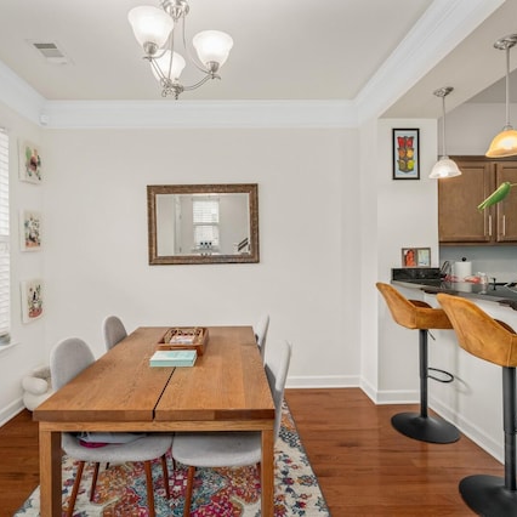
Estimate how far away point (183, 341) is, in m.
2.317
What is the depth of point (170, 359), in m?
1.992
